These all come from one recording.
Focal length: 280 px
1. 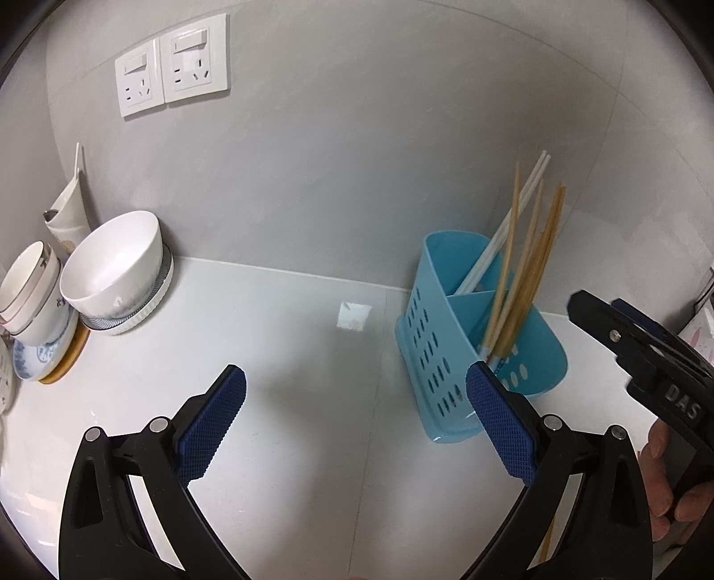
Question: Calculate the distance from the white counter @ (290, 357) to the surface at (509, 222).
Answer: 0.26 m

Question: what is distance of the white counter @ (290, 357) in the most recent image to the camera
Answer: 0.29 m

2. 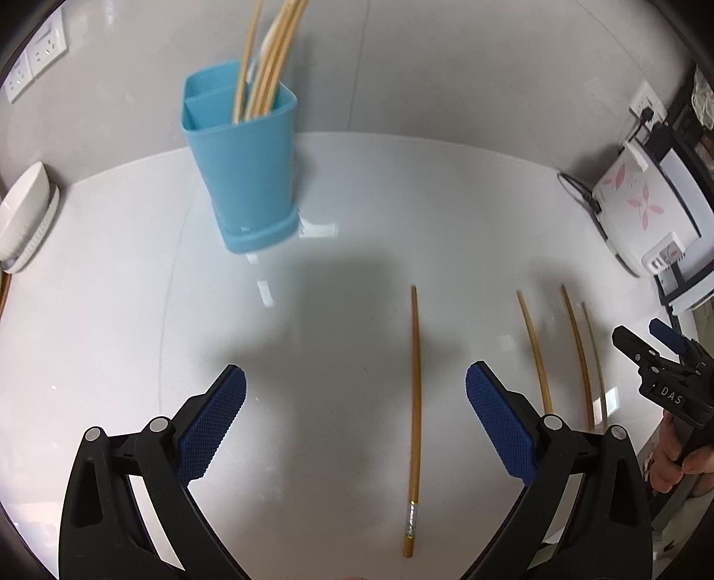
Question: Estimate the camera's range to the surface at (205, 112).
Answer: 0.17 m

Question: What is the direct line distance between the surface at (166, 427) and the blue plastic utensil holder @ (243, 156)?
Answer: 0.16 m

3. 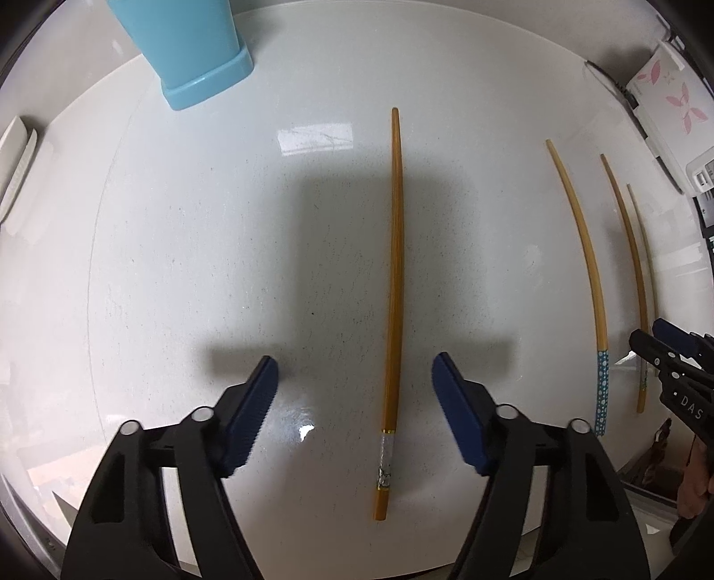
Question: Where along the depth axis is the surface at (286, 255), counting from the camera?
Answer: 0.13 m

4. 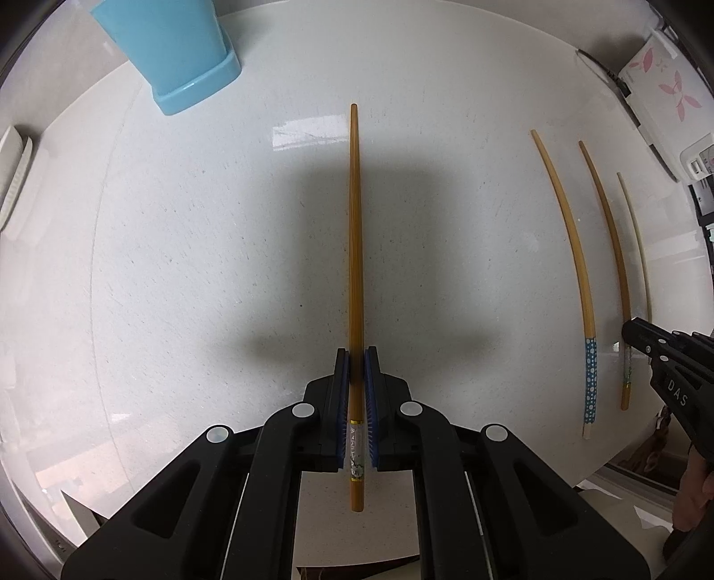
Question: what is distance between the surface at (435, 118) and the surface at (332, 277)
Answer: 0.13 m

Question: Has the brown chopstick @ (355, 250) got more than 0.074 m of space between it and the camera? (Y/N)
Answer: Y

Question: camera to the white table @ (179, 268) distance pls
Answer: 0.14 m

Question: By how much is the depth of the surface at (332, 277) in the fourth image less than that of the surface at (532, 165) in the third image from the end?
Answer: 0.26 m

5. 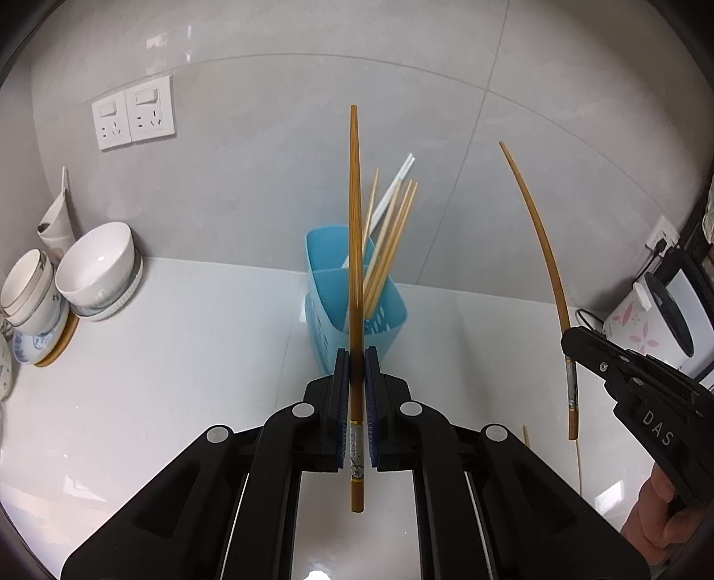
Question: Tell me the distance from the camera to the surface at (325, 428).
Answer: 0.08 m

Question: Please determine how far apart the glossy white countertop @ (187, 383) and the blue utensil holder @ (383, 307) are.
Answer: 0.28 m

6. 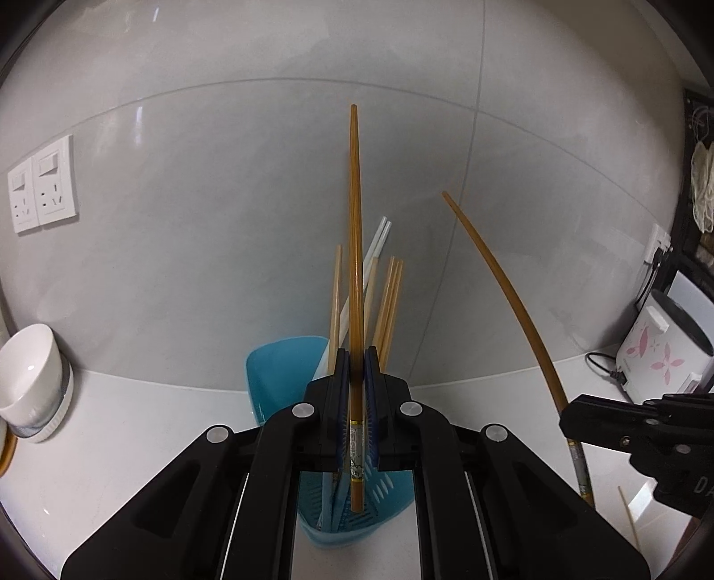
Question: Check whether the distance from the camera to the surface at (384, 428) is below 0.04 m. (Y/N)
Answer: N

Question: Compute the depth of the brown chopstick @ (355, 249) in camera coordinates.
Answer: 0.14 m

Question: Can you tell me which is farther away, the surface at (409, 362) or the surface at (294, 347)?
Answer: The surface at (409, 362)

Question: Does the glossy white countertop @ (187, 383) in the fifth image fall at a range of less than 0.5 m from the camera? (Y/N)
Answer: Y

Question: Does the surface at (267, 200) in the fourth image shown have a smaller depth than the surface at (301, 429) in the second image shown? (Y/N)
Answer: Y

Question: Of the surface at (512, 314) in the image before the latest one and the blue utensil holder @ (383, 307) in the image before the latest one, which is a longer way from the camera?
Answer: The surface at (512, 314) in the image before the latest one

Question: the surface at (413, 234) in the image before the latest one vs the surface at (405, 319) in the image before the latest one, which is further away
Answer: The surface at (413, 234) in the image before the latest one

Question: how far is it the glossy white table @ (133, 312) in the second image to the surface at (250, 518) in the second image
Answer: 0.21 m

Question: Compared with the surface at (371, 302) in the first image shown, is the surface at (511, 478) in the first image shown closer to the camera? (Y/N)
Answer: Y

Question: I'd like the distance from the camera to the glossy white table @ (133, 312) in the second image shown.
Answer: 0.20 m

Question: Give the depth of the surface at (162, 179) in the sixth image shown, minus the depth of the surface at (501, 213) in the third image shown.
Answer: 0.03 m

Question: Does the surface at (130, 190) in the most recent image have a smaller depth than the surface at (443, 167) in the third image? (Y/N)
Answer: N

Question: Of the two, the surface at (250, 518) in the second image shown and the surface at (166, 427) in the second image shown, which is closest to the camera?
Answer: The surface at (166, 427) in the second image shown

